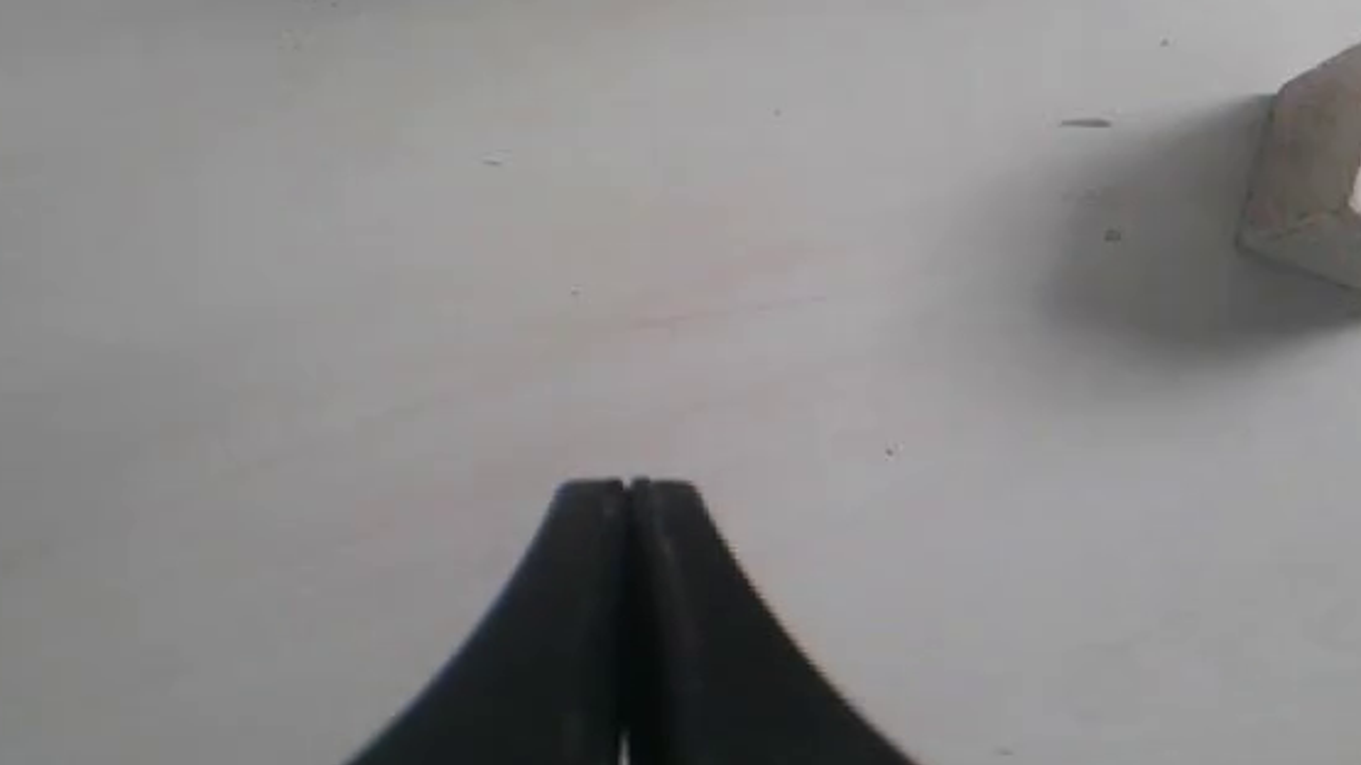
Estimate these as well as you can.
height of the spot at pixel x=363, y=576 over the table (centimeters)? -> 0.0 centimeters
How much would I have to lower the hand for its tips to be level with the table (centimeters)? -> 19.6 centimeters
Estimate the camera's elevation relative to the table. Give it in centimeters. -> 31.9 centimeters
